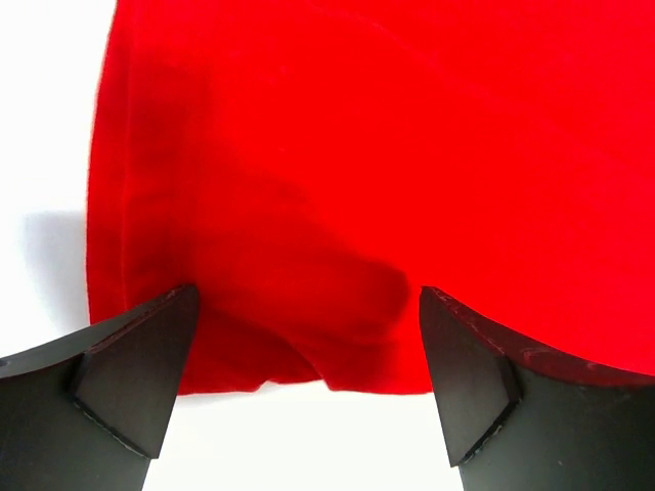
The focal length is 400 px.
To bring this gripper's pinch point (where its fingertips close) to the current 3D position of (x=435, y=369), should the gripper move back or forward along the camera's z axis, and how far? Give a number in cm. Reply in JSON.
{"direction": "back", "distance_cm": 2.1}

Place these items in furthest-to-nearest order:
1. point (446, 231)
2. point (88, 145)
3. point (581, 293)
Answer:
point (581, 293), point (446, 231), point (88, 145)

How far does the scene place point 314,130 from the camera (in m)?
0.133

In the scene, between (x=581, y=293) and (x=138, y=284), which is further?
(x=581, y=293)

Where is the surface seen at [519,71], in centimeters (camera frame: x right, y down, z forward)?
(7.2, -6.4, 14.3)

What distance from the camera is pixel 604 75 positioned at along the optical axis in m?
0.149

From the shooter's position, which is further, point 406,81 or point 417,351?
point 417,351

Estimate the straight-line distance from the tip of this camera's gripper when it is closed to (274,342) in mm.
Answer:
29

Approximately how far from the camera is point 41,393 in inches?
2.76

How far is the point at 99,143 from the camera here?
12.0 cm

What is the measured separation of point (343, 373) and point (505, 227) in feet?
0.301

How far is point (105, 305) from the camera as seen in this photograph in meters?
0.138

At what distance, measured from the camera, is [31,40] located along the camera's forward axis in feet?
0.358

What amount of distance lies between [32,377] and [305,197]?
0.093 meters

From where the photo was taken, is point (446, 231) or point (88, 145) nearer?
point (88, 145)

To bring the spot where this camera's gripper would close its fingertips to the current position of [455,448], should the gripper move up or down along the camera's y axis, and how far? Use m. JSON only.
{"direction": "down", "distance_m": 0.038}

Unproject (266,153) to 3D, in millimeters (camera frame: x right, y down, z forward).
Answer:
(-17, -31, 132)

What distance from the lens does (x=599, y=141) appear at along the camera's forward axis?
6.24 inches

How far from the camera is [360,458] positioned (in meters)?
0.213

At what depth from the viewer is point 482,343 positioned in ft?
0.297

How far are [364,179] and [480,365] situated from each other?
0.076 meters

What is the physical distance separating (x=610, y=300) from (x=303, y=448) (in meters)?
0.165

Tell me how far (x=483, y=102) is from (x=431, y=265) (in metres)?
0.064

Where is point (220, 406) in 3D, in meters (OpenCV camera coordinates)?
(-0.044, 0.069, 0.176)

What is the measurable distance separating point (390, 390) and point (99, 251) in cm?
13.4

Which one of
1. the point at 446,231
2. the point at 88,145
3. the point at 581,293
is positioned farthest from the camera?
the point at 581,293

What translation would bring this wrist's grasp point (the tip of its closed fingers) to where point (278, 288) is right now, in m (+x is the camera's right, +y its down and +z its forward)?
(-0.010, -0.002, 0.000)
